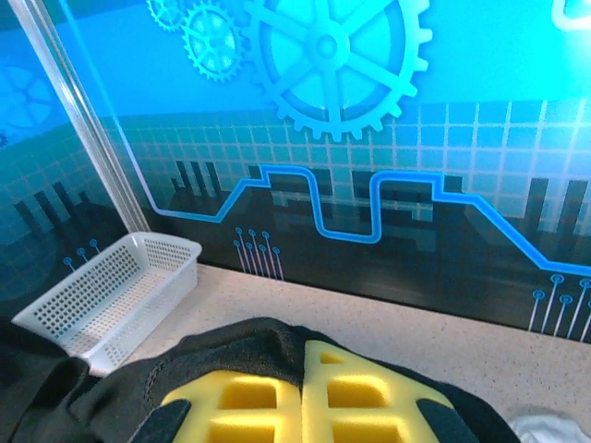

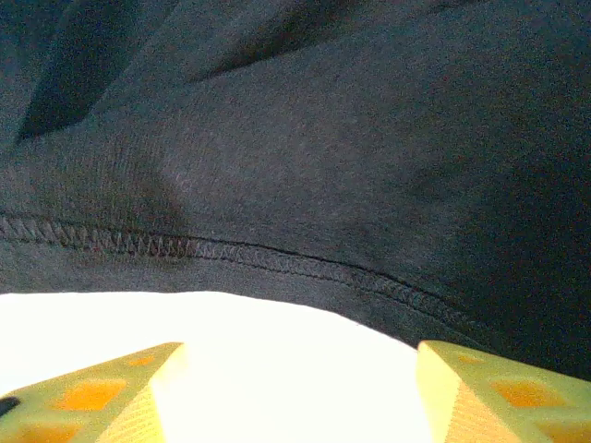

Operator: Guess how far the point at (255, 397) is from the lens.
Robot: About 6.0 in.
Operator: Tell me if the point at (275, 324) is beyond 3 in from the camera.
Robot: Yep.
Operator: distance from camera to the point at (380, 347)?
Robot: About 5.2 in.
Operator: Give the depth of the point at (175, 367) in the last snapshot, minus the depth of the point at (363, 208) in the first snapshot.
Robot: -22.1 in.
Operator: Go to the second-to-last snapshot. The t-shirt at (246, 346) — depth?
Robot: About 3.2 in.
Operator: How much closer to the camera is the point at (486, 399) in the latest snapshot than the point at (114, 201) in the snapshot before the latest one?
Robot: 34.2 in.
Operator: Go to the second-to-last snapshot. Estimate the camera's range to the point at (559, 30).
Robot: About 15.6 in.
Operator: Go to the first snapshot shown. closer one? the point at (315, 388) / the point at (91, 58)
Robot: The point at (315, 388).
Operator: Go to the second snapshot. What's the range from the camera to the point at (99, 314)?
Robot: About 7.6 in.
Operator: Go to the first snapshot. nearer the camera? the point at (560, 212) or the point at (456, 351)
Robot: The point at (560, 212).
